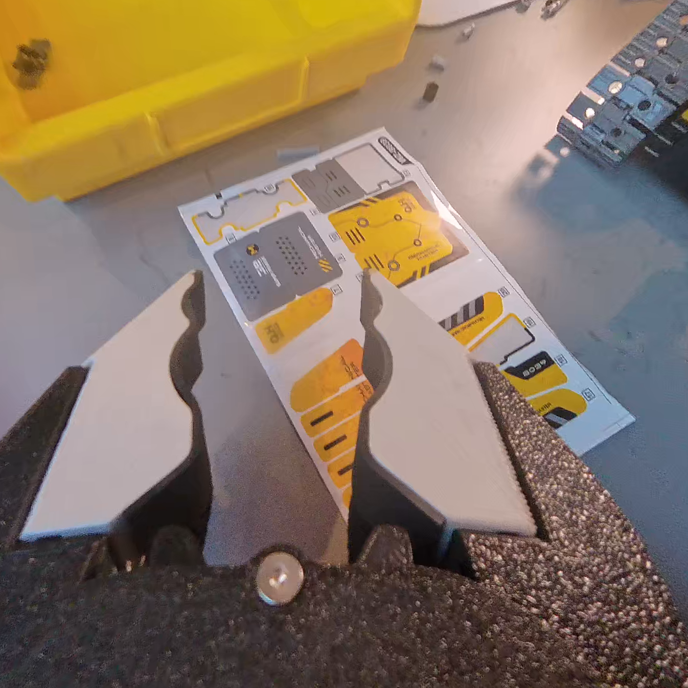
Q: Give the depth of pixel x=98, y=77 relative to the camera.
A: About 8.5 in from the camera.
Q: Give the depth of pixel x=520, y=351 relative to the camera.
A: About 7.9 in from the camera.
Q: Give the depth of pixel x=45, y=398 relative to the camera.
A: About 3.0 in from the camera.
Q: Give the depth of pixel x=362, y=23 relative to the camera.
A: About 7.4 in from the camera.
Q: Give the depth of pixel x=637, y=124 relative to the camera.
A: About 8.4 in from the camera.
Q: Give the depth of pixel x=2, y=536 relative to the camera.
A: About 2.2 in from the camera.
